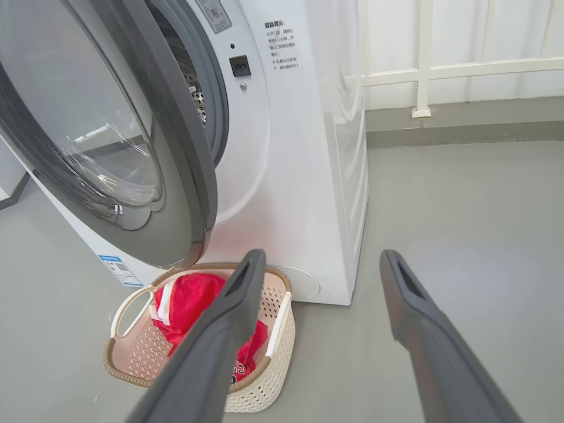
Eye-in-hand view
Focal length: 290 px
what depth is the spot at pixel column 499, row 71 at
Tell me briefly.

Depth: 1.085 meters.

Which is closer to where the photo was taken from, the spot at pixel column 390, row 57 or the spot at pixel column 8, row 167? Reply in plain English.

The spot at pixel column 390, row 57, by the look of it.

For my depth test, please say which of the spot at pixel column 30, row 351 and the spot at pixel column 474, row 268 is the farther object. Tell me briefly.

Looks like the spot at pixel column 30, row 351.

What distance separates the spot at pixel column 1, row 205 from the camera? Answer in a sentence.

The camera is 1.617 meters from the spot at pixel column 1, row 205.

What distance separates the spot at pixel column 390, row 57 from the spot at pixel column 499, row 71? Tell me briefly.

Just about 0.442 meters.

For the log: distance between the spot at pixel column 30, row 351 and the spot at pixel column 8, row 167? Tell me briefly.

Roughly 1.336 meters.

